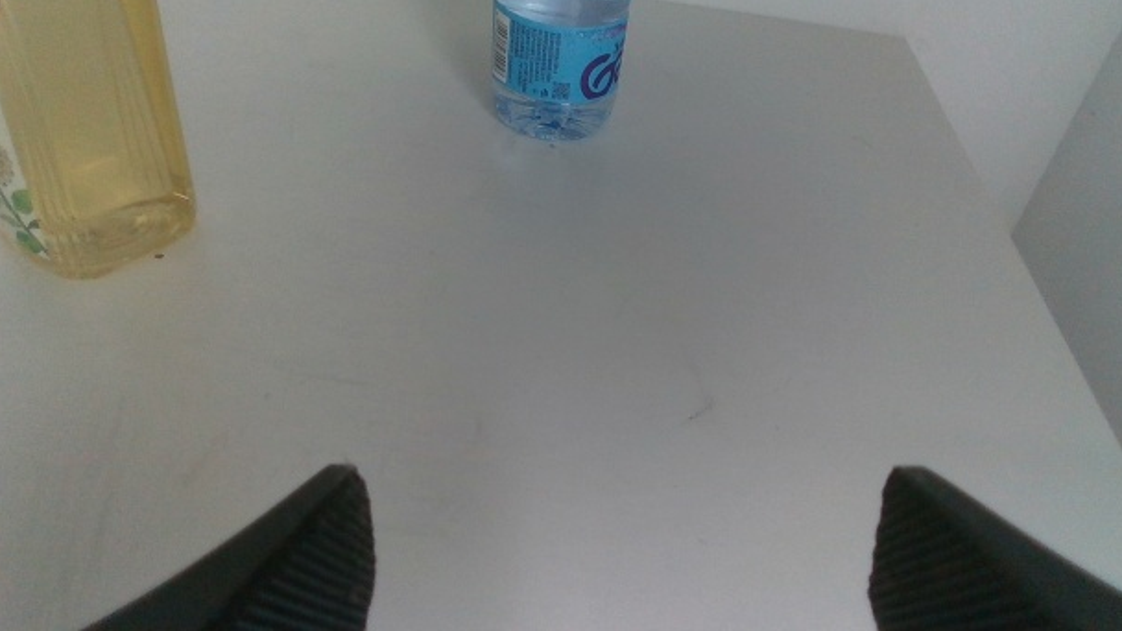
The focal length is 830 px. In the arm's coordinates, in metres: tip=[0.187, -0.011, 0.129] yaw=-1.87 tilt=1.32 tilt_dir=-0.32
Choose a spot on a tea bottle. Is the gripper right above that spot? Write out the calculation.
Tea bottle: at (76, 133)
Going straight down, the gripper lands: below the image
Gap right in the image ~ -0.176 m
Gap up in the image ~ 0.185 m
Image right, in the arm's axes = (cos(yaw), sin(yaw)) = (cos(-1.87), sin(-1.87)) = (-0.295, -0.956)
Image up, in the arm's axes = (-sin(yaw), cos(yaw)) = (0.956, -0.295)
Move = gap right * image right + gap up * image up = -0.176 * (-0.295, -0.956) + 0.185 * (0.956, -0.295) = (0.229, 0.114) m
New position = tip + move = (0.187, -0.011) + (0.229, 0.114) = (0.416, 0.103) m
Distance to move = sqrt(0.229**2 + 0.114**2) = 0.256 m
Lined up (within 0.02 m)? 0.256 >= 0.02, so no
